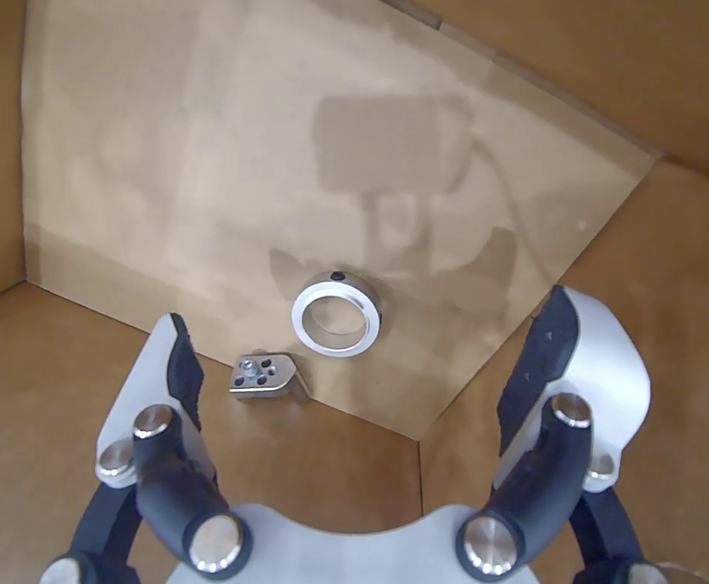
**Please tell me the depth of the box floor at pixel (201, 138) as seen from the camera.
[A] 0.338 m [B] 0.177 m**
B

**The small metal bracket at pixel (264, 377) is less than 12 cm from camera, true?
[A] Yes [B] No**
B

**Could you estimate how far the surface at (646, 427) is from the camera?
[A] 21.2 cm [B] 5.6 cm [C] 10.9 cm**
C

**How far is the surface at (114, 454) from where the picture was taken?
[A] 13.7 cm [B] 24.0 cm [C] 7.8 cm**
C

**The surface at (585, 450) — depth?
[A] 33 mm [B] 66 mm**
B

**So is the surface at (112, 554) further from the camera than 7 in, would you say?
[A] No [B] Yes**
A

